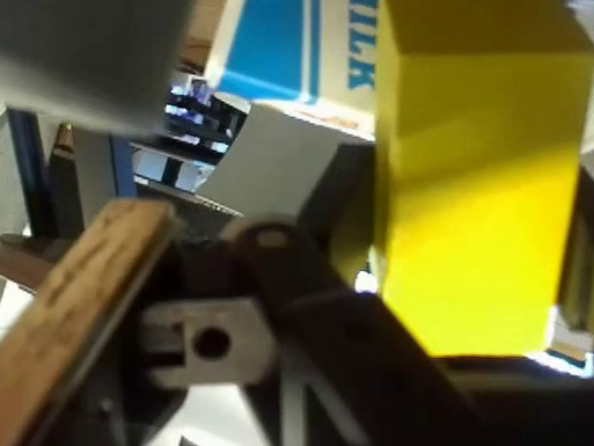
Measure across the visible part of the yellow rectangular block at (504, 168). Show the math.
Real span ≈ 3.3 cm
Edge pixels: (377, 167), (580, 169)
Apparent span = √((580 − 377)² + (169 − 167)²) = 203 px
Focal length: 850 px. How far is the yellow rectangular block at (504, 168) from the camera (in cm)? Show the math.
Depth = focal length × real span / apparent span = 850 × 3.3 / 203 = 13.8 cm
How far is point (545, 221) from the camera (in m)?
0.143
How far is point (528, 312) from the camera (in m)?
0.150
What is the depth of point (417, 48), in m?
0.134
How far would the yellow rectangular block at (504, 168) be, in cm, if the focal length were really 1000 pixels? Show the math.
Depth = focal length × real span / apparent span = 1000 × 3.3 / 203 = 16.3 cm
